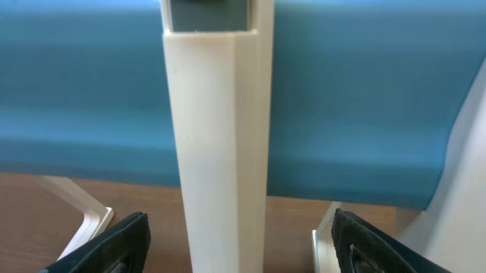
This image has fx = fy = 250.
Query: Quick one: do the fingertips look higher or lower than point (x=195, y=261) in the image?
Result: In the image, the fingertips appear higher than point (x=195, y=261).
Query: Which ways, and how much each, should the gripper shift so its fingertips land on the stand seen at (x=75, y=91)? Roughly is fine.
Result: 7 cm left, 5 cm up and 3 cm forward in the gripper frame.
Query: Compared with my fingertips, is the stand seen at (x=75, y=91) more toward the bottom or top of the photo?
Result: The stand seen at (x=75, y=91) is closer to the top edge than the fingertips.
